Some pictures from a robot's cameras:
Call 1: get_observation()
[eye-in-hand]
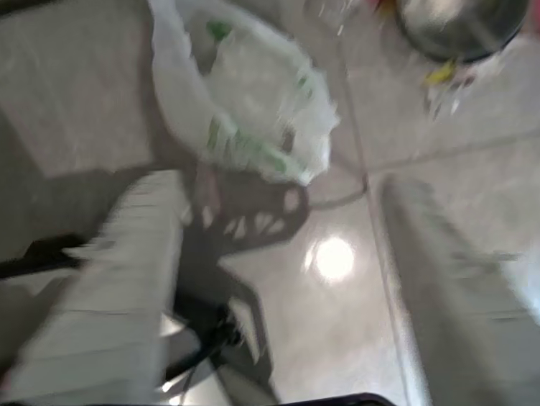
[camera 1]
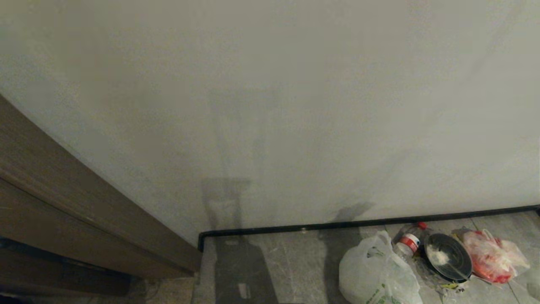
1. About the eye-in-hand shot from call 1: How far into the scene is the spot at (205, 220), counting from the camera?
Approx. 73.7 centimeters.
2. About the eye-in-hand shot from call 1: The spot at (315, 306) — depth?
Approx. 75.2 centimeters.
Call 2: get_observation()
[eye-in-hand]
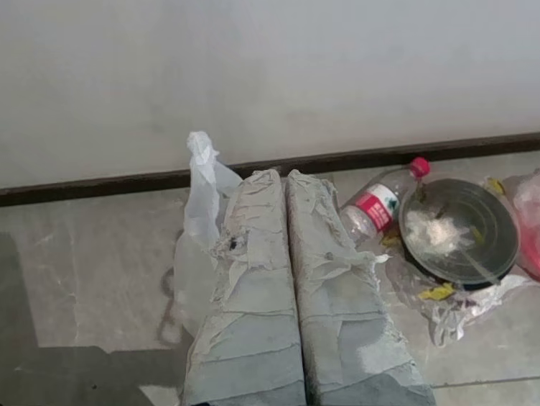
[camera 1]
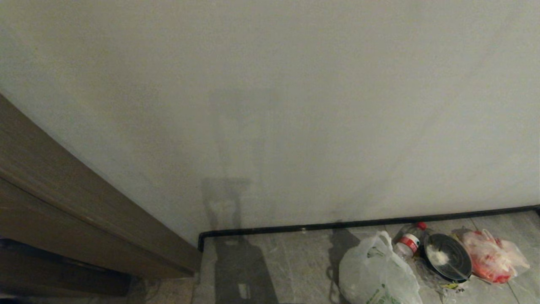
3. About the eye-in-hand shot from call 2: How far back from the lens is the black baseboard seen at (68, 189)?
Approx. 78.9 centimeters.
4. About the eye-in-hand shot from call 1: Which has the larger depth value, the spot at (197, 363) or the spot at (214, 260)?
The spot at (214, 260).
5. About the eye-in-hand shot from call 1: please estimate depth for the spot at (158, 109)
Approx. 71.6 centimeters.
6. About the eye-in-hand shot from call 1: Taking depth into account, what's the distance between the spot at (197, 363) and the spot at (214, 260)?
Approx. 23.6 centimeters.
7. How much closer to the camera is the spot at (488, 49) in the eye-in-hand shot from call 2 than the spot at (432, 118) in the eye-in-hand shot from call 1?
11.0 centimeters.
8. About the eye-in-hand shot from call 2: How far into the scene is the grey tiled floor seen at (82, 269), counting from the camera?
Approx. 75.5 centimeters.
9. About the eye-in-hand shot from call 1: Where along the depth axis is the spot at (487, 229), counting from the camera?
Approx. 73.3 centimeters.
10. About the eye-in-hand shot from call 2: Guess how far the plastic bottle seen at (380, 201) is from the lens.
Approx. 72.7 centimeters.
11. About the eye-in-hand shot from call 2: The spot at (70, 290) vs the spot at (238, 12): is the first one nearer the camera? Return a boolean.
False
